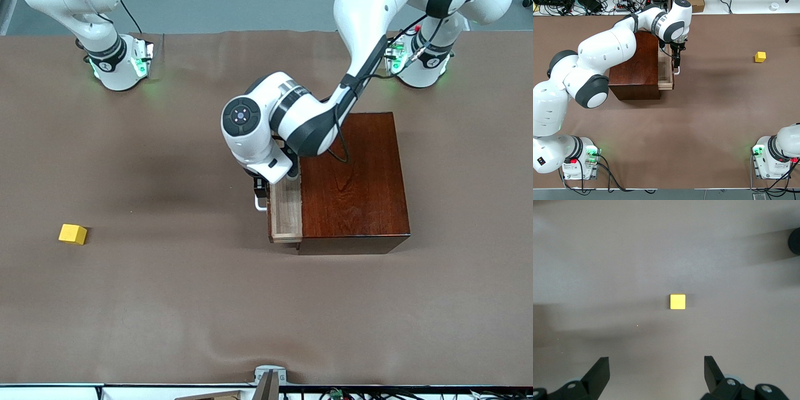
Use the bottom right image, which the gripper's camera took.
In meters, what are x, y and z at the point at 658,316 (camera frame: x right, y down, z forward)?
(-0.034, 0.057, 0.601)

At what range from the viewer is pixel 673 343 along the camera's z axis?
613 mm

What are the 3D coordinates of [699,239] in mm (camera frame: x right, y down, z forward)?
(113, -213, 562)

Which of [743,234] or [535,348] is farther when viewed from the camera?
[535,348]

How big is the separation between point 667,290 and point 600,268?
254mm

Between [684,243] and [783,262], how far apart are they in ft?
1.175

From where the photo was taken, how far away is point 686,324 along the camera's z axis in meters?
0.603

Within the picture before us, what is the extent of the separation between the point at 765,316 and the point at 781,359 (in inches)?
7.18

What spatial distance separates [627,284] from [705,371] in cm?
46.4

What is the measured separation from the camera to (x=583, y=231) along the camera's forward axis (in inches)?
22.26

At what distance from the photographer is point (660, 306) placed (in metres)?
0.596

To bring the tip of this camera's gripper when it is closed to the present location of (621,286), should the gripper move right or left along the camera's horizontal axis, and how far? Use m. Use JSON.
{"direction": "left", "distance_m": 0.157}

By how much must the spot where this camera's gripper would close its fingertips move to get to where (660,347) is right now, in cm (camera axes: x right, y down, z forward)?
(-1.5, 11.7, 45.2)

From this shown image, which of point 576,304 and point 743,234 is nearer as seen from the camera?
point 743,234

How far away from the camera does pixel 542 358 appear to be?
631mm

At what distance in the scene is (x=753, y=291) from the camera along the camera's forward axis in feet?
1.906

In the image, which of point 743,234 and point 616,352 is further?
point 616,352

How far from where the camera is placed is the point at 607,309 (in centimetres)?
60.1

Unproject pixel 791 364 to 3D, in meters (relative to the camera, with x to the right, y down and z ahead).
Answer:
(0.475, 0.245, 0.613)

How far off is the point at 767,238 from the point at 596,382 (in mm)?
653

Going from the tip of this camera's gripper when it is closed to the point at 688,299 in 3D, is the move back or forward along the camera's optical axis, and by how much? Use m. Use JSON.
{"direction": "forward", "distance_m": 0.427}

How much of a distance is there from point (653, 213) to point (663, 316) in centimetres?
36.4

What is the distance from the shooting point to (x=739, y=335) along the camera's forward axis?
603 mm

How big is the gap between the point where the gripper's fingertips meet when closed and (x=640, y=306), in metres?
0.444

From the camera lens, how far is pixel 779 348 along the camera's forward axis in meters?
0.606
